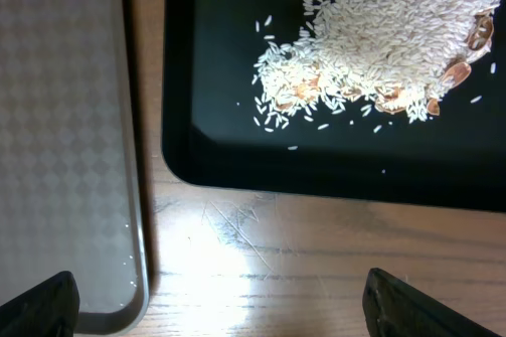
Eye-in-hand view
| the black tray at pixel <457, 160> L-R distance from jaws | Right: 16 cm |
| forward distance from the jaw tips along the tool axis to the black tray at pixel <457, 160> | 13 cm |
